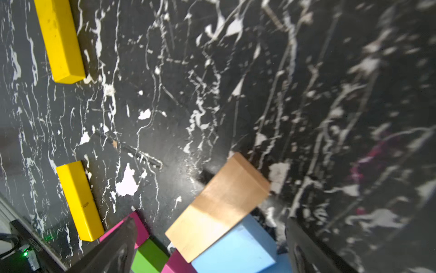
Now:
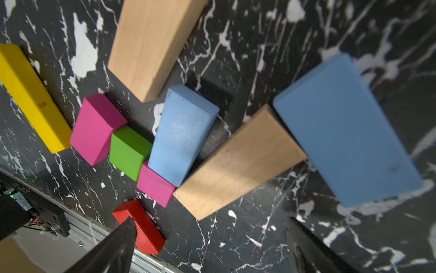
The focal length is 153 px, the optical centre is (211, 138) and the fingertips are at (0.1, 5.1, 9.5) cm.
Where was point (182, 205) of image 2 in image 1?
out of view
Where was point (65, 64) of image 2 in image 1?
[111, 183]
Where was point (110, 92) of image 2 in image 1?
[140, 212]
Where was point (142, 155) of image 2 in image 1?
[158, 271]
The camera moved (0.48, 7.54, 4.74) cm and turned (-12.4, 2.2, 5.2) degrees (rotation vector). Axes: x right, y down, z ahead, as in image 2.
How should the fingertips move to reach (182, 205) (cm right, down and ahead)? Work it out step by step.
Same point in image 1: out of view, so can't triangulate
Estimated depth ≈ 14.2 cm
Right of the camera ≈ -2.8 cm
Down from the camera ≈ 5.8 cm
From the fingertips = (right, down, depth) - fingertips = (-2.8, 5.8, 14.2) - (0.1, 5.1, 9.5) = (-2.9, 0.7, 4.7) cm
Between the fingers? no
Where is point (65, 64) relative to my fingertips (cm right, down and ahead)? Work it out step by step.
Same point in image 1: (111, 183)
Lens distortion: small, but non-square pixels can throw off triangulation
Estimated depth ≈ 12.3 cm
Right of the camera ≈ -11.8 cm
Down from the camera ≈ -5.5 cm
From the fingertips = (right, down, depth) - fingertips = (-11.8, -5.5, 12.3) - (0.1, 5.1, 9.5) = (-11.9, -10.6, 2.8) cm
Between the fingers? no
